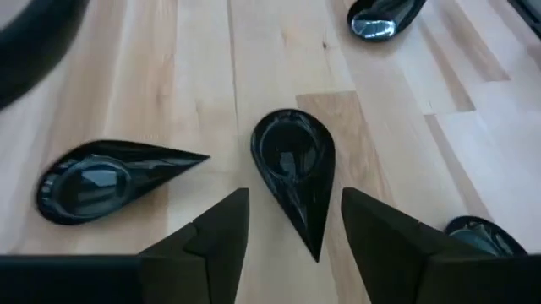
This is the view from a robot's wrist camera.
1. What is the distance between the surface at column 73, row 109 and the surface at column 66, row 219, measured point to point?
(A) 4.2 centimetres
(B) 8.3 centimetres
B
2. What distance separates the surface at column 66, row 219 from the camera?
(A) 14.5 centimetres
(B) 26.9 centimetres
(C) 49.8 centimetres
A
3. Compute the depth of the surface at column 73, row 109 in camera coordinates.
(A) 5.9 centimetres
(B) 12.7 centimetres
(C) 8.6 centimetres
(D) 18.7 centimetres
D
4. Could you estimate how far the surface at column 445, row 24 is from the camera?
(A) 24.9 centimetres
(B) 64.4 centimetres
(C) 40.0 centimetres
A
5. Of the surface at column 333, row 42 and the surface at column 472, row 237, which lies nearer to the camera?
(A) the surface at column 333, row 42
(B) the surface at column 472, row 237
B
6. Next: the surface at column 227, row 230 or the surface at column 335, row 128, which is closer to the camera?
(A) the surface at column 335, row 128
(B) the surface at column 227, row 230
B
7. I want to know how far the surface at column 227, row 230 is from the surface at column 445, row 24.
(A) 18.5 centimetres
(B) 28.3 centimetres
B
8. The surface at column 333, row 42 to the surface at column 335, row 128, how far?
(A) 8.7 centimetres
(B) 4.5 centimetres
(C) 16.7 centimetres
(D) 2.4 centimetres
A
